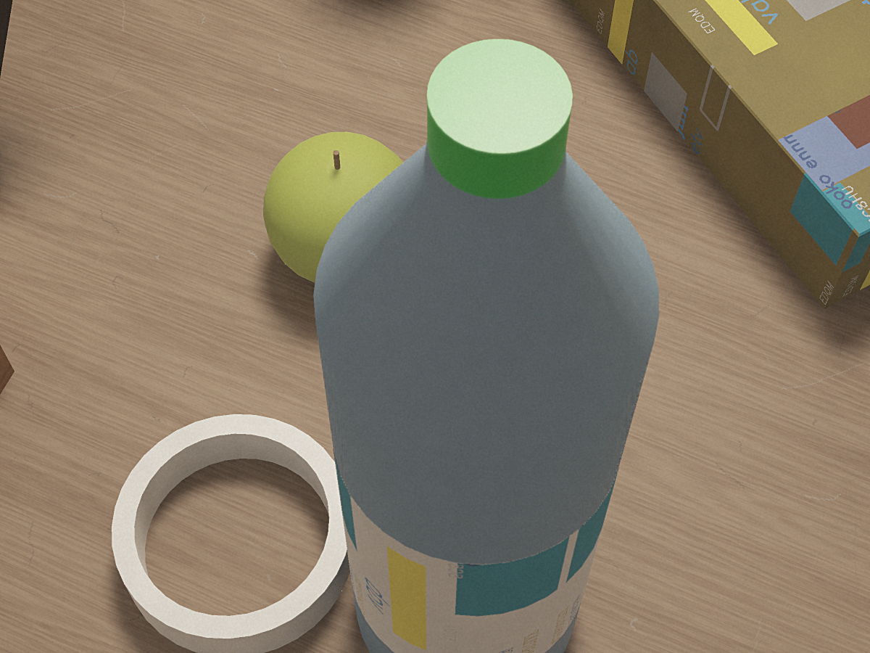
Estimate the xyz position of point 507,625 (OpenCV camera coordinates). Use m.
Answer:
(0.024, 0.097, 0.456)

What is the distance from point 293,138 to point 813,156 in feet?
0.79

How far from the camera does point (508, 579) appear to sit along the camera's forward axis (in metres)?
0.42

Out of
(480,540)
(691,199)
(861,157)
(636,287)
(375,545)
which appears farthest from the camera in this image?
(691,199)

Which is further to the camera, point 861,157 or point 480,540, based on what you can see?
point 861,157

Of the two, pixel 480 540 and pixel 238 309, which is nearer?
pixel 480 540

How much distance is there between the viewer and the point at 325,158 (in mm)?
591

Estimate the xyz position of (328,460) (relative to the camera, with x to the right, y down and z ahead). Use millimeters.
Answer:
(-42, 53, 564)

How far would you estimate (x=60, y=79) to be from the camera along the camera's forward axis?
2.269 ft

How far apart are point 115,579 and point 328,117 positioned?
24.5 centimetres

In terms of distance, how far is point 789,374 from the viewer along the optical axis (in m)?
0.61

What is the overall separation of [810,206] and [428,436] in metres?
0.32

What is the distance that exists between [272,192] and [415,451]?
10.72 inches

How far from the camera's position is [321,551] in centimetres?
57.0

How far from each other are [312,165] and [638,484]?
19.0 centimetres

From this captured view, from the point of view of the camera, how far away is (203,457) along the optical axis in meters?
0.58

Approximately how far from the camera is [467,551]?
1.299 feet

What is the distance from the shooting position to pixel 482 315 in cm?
31.7

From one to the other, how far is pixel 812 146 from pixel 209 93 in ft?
0.94

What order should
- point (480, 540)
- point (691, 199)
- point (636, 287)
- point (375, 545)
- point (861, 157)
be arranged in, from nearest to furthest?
point (636, 287), point (480, 540), point (375, 545), point (861, 157), point (691, 199)

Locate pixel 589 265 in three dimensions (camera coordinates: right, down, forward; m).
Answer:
(0.035, -0.014, 0.323)

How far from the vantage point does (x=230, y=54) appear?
27.55 inches
